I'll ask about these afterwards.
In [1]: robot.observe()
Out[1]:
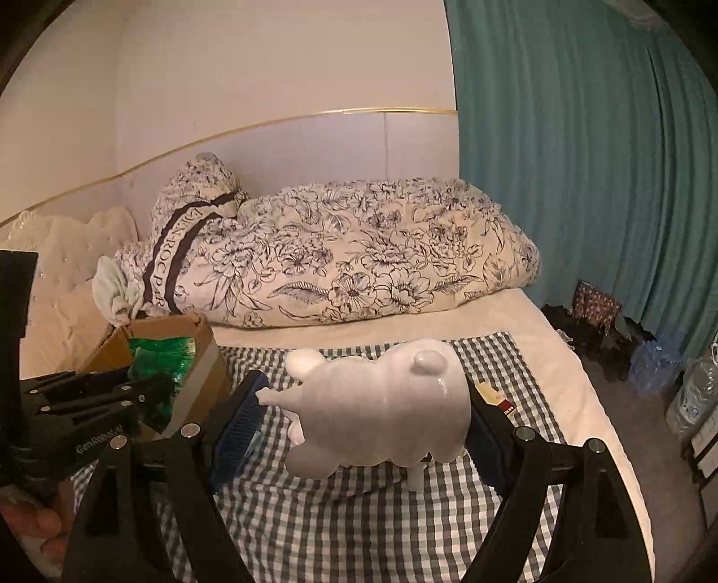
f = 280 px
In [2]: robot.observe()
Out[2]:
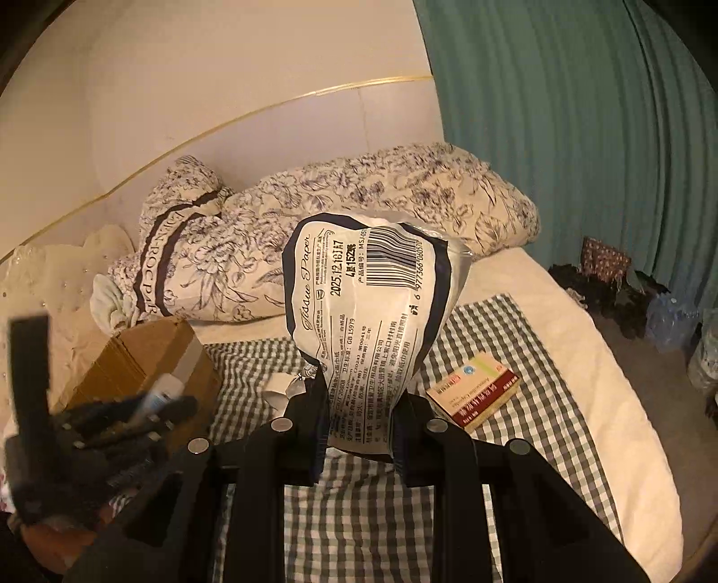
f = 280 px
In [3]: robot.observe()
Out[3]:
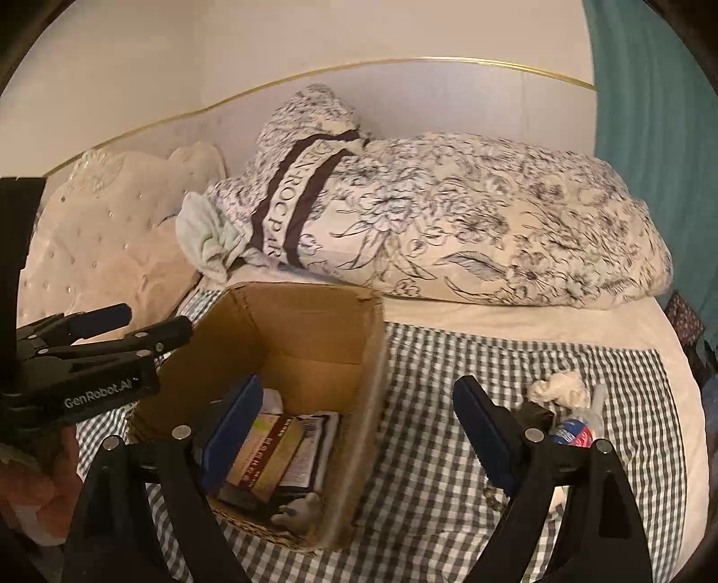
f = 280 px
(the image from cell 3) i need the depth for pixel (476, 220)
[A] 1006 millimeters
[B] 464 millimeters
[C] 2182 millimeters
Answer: B
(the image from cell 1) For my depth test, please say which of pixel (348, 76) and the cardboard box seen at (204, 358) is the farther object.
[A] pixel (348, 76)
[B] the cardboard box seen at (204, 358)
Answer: A
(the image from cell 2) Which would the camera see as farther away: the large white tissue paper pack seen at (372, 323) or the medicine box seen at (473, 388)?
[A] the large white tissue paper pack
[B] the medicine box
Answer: B
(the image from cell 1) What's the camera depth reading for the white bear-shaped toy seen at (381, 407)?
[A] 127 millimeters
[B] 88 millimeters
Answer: B
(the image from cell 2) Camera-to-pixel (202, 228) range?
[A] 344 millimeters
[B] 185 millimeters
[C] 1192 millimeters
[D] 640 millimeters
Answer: D
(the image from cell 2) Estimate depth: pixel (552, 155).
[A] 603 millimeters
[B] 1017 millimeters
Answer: B
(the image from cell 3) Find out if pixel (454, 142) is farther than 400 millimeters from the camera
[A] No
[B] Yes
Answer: B
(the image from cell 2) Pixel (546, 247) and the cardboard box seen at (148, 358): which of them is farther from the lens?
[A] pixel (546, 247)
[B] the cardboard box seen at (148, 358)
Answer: A
